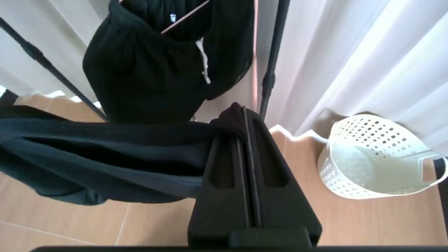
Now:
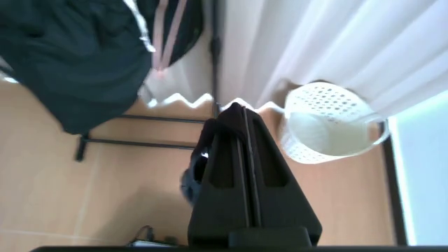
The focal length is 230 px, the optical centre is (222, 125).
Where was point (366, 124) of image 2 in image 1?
[420, 161]
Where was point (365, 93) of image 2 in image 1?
[418, 128]
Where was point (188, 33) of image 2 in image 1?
[241, 67]
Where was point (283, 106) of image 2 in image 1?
[326, 137]
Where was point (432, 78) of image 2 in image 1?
out of view
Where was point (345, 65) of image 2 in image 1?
[395, 99]
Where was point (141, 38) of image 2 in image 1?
[202, 72]
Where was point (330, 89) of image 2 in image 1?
[377, 122]
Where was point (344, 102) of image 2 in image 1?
[393, 136]
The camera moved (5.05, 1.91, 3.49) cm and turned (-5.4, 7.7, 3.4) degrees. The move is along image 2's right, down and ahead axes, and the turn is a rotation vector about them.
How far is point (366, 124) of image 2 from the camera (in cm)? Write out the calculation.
Match in image 1: (420, 161)
Lens distortion: small
Without the rotation = (420, 161) rotated by (5.4, -7.7, -3.4) degrees = (371, 127)
Disparity in x = 371 - 366 = 5 px, too small to triangulate
Estimated depth ≈ 110.6 cm
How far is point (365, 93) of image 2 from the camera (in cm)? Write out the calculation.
Match in image 1: (418, 128)
Lens distortion: small
Without the rotation = (418, 128) rotated by (5.4, -7.7, -3.4) degrees = (370, 97)
Disparity in x = 370 - 365 = 5 px, too small to triangulate
Estimated depth ≈ 113.6 cm
